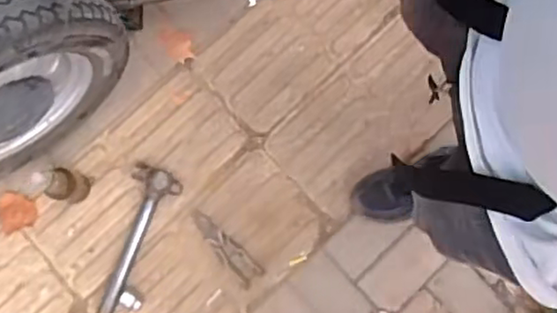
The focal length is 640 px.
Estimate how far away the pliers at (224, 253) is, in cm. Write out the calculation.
Opposite edges: (193, 211), (254, 278)
Real span across the view ~ 18.7 cm
Span in the image = sqrt((254 - 193)**2 + (278 - 211)**2) = 91 px
Depth = focal length * real span / span in the image = 640 * 18.7 / 91 = 131.5 cm
